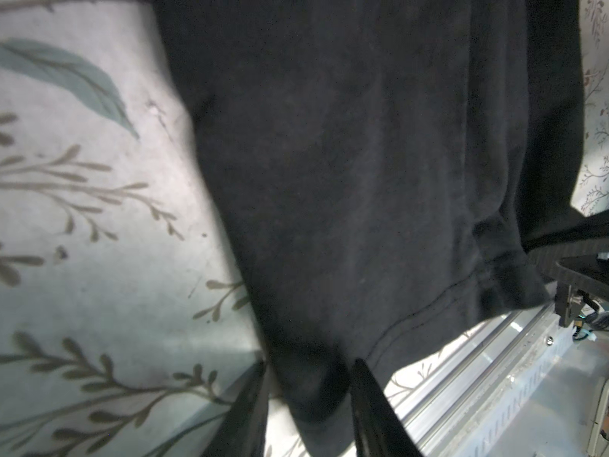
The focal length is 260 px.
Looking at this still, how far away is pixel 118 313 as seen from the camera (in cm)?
7.2

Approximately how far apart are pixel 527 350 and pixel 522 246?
0.531 ft

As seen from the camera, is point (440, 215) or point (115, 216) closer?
point (115, 216)

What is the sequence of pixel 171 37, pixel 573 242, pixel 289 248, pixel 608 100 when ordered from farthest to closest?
pixel 608 100
pixel 573 242
pixel 289 248
pixel 171 37

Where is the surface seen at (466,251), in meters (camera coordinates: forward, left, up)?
(0.130, -0.083, -0.011)

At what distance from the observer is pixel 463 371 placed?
18.2cm

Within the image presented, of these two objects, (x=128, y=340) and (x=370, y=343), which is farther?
(x=370, y=343)

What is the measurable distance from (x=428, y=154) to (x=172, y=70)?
0.09m

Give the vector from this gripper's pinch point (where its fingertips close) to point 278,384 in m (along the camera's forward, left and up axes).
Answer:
(0.008, 0.011, -0.007)

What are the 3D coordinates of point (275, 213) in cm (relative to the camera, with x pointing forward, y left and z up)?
(8.3, 0.9, 0.4)

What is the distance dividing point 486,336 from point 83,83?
257mm

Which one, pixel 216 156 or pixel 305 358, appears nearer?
pixel 216 156

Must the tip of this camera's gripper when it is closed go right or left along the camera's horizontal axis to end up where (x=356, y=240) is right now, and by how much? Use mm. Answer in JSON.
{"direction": "right", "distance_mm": 19}

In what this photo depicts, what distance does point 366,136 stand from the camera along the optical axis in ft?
0.29

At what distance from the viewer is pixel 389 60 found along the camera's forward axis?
0.09 meters

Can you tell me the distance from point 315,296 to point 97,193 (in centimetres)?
7.0

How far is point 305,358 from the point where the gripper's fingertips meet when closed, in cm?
0.6

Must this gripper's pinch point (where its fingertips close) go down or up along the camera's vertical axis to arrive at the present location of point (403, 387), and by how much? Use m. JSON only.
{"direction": "down", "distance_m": 0.034}

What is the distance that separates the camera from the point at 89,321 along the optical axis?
0.225 feet

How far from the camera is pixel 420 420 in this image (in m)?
0.16

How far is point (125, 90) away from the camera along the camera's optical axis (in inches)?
2.57

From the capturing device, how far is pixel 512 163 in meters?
0.14

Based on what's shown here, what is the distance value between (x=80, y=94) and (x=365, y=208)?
0.09 meters

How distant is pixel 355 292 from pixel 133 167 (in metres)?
0.08

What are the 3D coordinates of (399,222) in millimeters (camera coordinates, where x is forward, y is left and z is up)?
(102, -38, 2)

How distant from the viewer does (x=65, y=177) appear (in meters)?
0.06

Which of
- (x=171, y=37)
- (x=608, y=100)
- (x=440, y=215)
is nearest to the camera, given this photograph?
(x=171, y=37)
